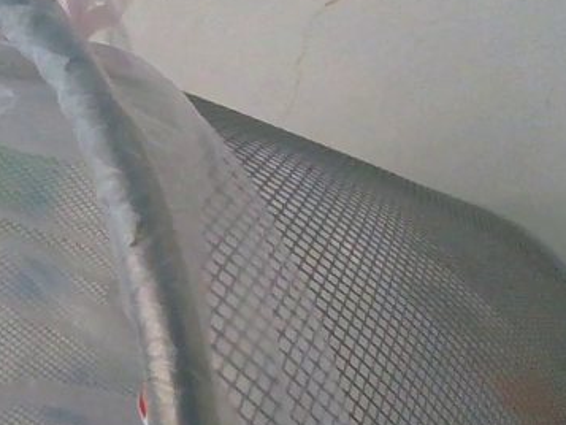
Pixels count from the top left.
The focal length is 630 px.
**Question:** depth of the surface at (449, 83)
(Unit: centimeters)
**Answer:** 37.0 centimeters

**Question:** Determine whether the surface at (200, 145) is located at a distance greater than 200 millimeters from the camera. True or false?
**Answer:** false

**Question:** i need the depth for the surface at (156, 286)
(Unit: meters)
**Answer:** 0.085 meters

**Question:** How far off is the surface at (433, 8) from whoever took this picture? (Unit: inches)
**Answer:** 15.0 inches

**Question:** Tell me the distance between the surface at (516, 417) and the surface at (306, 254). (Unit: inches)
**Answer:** 4.0 inches

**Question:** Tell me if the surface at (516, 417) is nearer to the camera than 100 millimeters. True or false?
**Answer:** false

